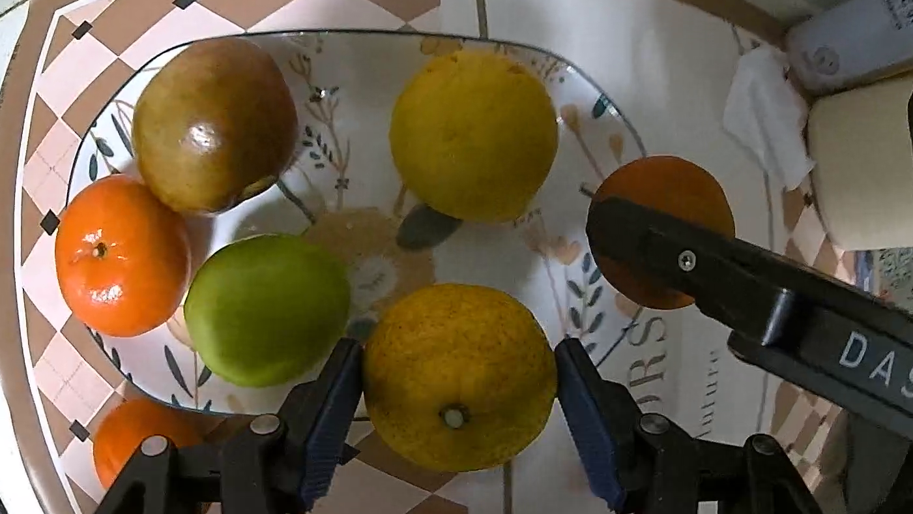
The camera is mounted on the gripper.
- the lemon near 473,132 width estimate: 5.8 centimetres
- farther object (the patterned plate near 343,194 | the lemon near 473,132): the patterned plate
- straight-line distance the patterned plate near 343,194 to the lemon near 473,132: 7.3 centimetres
